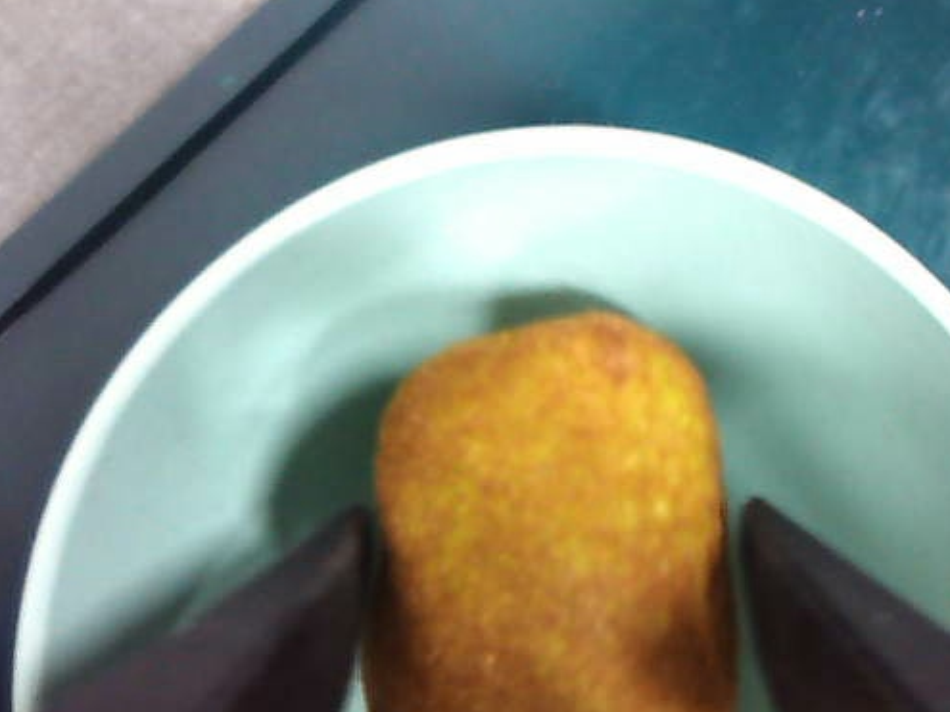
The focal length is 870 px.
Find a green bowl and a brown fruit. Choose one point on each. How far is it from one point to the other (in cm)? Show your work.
Green bowl: at (876, 413), depth ≈ 12.3 cm
Brown fruit: at (551, 628), depth ≈ 10.4 cm
Gap across the image ≈ 5.1 cm
Depth gap = 12.3 - 10.4 = 1.9 cm
Distance = √(gap across the image² + depth gap²) = √(5.1² + 1.9²) = 5.4 cm
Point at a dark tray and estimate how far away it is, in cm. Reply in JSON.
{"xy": [833, 18], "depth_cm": 17.6}
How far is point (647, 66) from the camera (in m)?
0.172
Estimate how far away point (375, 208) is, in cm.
11.0
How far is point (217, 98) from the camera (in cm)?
16.4
